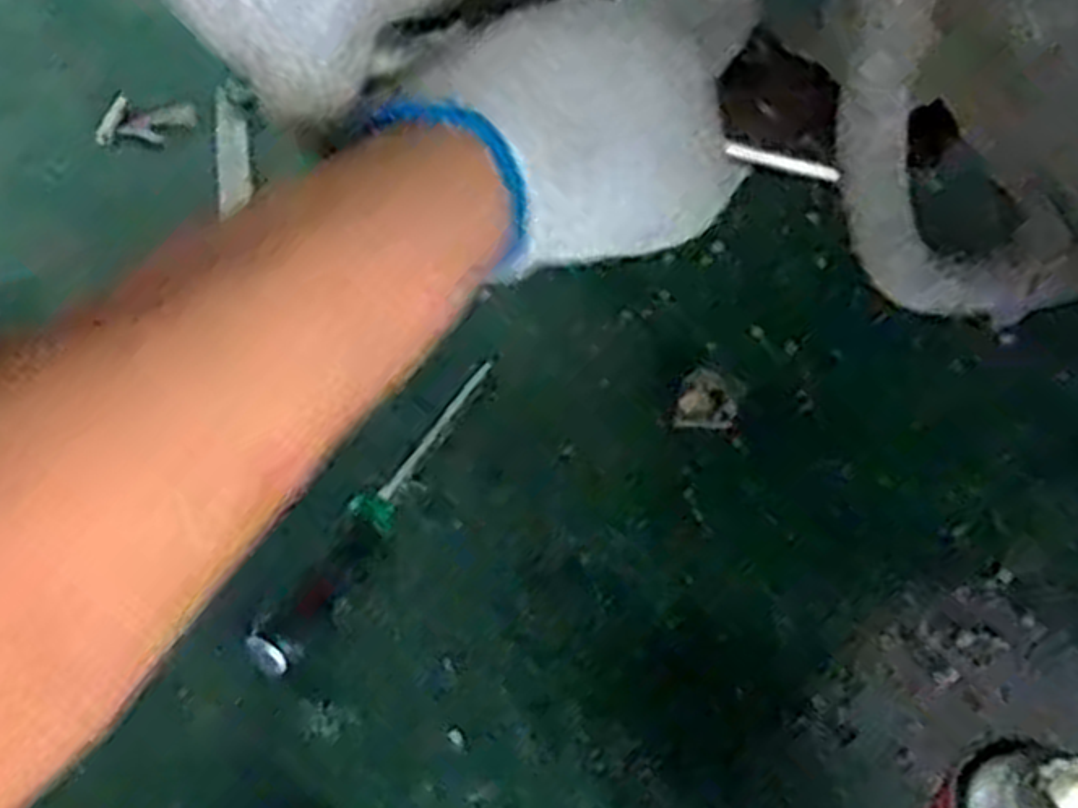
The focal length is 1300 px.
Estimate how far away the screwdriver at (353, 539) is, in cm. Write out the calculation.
Edges: (492, 362), (257, 669)
Actual size across the line of sight ≈ 20.8 cm
Size in the image = √((492 − 257)² + (669 − 362)²) = 387 px
Distance from the camera = focal length × actual size / size in the image = 1300 × 20.8 / 387 = 69.9 cm
